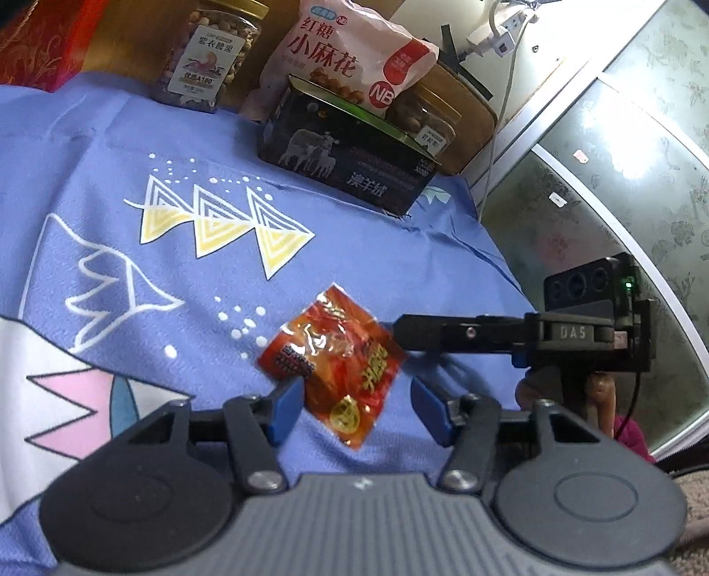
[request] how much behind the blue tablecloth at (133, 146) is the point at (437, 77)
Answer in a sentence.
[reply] The depth offset of the point at (437, 77) relative to the blue tablecloth at (133, 146) is 12in.
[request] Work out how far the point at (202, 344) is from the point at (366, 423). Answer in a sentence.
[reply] The distance from the point at (202, 344) to the point at (366, 423) is 4in.
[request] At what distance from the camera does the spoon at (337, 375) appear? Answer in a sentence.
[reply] I can't spot any spoon.
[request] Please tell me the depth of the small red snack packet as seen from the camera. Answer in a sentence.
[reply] The photo places the small red snack packet at a depth of 7in.
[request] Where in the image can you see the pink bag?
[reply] (350, 58)
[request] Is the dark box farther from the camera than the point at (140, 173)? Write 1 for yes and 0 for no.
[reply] 1
